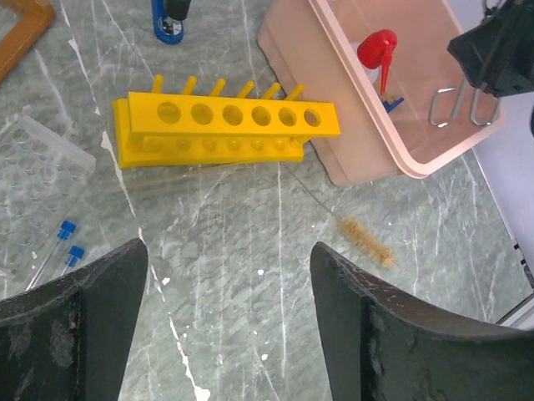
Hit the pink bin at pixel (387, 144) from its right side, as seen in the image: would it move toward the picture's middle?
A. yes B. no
A
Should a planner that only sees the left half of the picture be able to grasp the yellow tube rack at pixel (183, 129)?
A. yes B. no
A
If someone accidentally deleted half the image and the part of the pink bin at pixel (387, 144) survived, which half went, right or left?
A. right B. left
B
